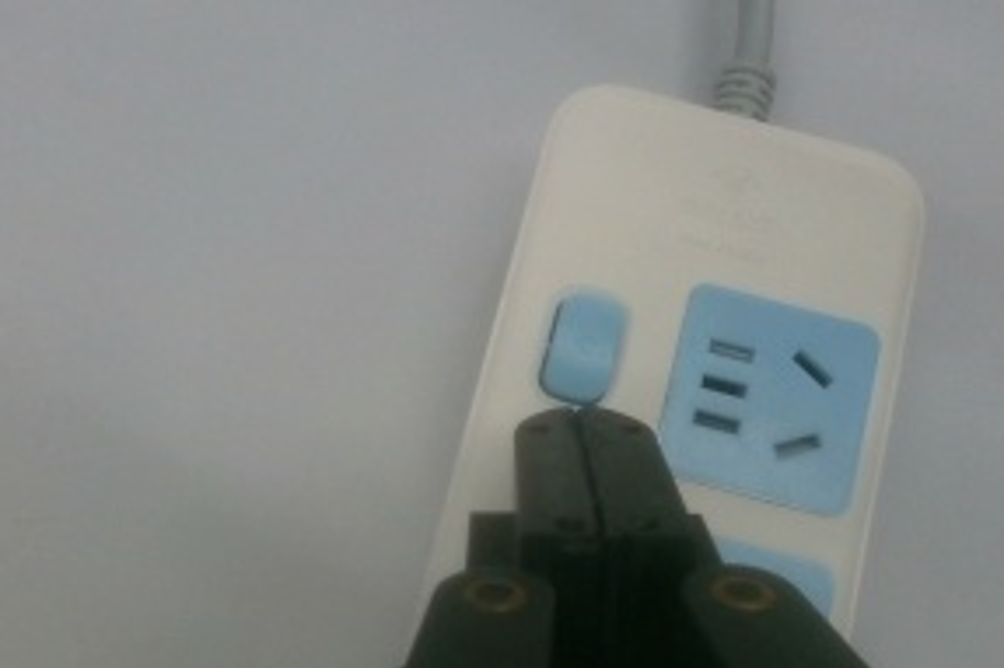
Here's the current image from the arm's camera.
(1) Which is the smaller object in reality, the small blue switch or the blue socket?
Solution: The small blue switch
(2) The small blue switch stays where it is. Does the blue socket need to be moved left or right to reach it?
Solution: Left
